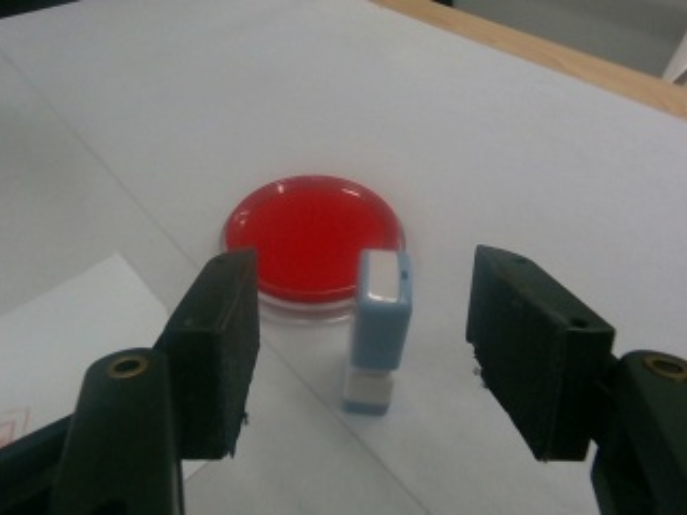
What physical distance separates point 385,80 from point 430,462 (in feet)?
0.862

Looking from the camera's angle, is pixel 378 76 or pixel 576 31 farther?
pixel 576 31

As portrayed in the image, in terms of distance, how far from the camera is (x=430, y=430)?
160 millimetres

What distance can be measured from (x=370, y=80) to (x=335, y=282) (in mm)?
200

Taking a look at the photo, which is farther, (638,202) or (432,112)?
(432,112)

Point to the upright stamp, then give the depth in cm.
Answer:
(381, 327), 12.4 cm

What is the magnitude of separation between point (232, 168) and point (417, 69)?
0.170 meters

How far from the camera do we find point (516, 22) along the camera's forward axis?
1.522 metres

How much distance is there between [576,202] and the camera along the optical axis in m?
0.245

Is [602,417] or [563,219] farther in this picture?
[563,219]

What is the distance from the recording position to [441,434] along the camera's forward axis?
6.25 inches

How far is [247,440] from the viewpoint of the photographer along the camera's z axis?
15.5cm

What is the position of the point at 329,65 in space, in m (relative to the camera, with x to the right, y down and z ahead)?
(-0.011, -0.143, 0.345)

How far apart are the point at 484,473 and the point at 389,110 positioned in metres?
0.224

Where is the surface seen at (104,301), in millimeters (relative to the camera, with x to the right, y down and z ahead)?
(-101, 18, 191)

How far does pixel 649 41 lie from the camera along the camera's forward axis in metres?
1.363

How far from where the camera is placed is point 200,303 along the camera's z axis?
0.253 feet

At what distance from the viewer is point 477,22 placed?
45.8 centimetres
